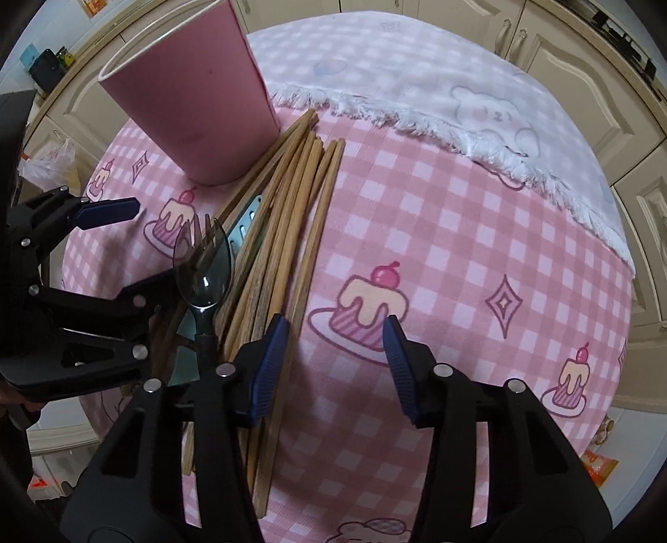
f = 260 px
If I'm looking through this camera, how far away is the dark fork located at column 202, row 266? 124 millimetres
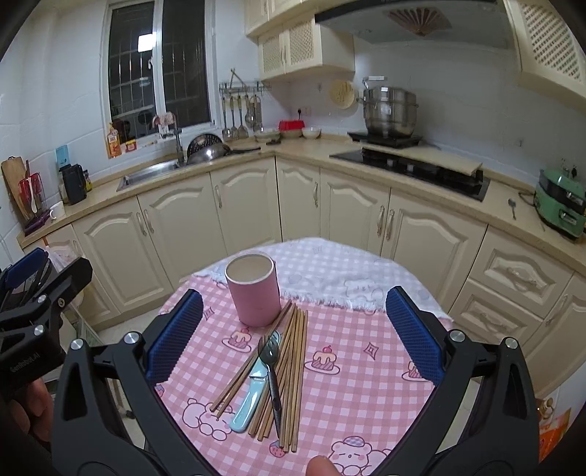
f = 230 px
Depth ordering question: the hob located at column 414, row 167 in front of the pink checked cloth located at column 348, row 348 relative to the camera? No
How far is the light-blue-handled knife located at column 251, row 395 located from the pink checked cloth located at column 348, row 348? 169 millimetres
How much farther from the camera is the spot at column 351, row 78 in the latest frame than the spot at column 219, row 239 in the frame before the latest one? 1186 millimetres
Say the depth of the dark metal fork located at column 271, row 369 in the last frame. 283 millimetres
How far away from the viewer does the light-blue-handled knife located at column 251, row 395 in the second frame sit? 251 millimetres
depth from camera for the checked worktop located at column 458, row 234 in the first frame 135 millimetres
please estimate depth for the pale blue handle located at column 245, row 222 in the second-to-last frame 145 millimetres
